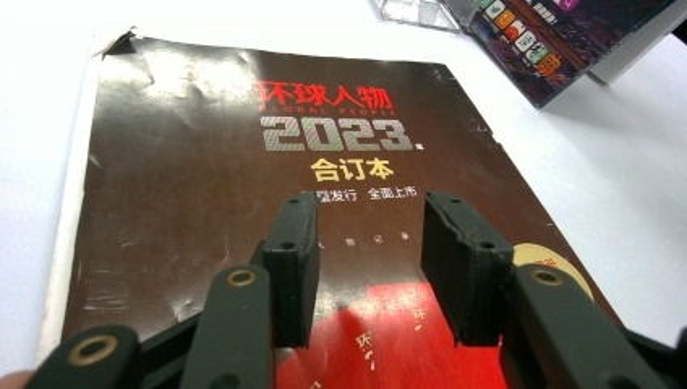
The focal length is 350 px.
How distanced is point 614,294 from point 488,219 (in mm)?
70

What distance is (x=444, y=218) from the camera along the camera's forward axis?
0.283 feet

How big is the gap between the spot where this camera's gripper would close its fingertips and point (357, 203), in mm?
43

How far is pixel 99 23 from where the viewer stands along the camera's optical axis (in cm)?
18.6

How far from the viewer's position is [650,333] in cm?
16.0

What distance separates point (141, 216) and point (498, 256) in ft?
0.38

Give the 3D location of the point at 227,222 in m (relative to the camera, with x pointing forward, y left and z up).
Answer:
(0.132, 0.044, -0.011)

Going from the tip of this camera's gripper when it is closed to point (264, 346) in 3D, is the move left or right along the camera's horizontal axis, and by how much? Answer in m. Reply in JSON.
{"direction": "left", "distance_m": 0.021}

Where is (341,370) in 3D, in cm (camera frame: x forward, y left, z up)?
(11.2, 0.1, -5.6)

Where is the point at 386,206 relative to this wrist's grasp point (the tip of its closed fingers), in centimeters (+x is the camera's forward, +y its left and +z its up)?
(4.7, -1.0, 0.2)

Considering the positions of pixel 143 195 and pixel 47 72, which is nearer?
pixel 143 195

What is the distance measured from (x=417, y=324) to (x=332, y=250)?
0.137 feet

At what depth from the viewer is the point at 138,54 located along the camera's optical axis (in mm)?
173

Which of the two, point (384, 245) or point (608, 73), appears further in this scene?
point (608, 73)

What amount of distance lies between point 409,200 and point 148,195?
110 mm

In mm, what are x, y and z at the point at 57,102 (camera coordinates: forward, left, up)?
(148, 122, 39)

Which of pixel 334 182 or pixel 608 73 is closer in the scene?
pixel 334 182

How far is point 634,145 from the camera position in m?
0.27

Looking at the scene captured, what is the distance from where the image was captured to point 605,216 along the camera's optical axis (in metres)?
0.21

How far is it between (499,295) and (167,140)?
137 millimetres

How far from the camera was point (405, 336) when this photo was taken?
126 mm

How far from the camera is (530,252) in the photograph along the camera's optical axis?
169 millimetres

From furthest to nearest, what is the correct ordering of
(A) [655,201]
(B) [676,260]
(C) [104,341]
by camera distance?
1. (A) [655,201]
2. (B) [676,260]
3. (C) [104,341]

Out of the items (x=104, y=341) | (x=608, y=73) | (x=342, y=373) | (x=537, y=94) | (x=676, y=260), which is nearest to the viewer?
(x=104, y=341)

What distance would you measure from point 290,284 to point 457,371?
8.5 cm

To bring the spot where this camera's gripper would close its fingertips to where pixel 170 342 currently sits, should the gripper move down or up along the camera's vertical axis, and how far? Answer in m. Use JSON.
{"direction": "down", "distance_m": 0.019}

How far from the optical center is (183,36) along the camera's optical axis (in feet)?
0.65
